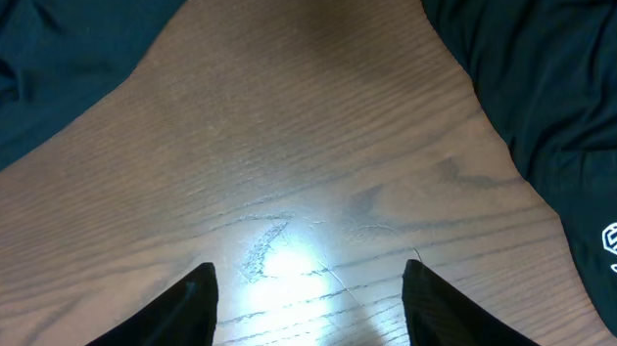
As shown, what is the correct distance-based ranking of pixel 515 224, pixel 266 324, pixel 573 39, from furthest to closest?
pixel 266 324 > pixel 515 224 > pixel 573 39

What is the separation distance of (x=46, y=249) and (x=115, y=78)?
6.20 inches

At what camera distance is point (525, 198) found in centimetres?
23.9

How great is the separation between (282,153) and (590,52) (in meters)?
0.221

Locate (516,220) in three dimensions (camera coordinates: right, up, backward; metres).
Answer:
(0.159, -0.036, -0.242)

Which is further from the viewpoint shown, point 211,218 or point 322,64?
point 211,218

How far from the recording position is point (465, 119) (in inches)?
9.19

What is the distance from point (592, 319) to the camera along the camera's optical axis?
0.250 m

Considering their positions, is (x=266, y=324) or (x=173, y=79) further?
(x=266, y=324)

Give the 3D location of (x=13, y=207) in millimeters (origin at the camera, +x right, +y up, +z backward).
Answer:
(-246, -29, -262)

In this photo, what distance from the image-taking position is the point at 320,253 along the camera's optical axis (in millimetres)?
254

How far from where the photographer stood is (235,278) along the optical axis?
0.260 metres

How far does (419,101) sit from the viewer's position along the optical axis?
233 millimetres

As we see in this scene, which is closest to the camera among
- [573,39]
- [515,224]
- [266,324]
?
[573,39]

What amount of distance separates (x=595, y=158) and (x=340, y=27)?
199mm

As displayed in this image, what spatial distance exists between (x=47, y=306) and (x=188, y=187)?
0.169 meters

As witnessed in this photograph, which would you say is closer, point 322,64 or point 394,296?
point 322,64

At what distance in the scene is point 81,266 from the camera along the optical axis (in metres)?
0.266

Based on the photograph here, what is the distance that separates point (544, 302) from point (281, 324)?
21.0 centimetres

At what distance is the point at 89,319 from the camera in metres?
0.273

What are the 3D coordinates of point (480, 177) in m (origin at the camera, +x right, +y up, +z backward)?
(0.130, -0.003, -0.239)

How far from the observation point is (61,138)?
0.251 metres

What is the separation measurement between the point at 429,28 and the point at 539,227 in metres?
0.171
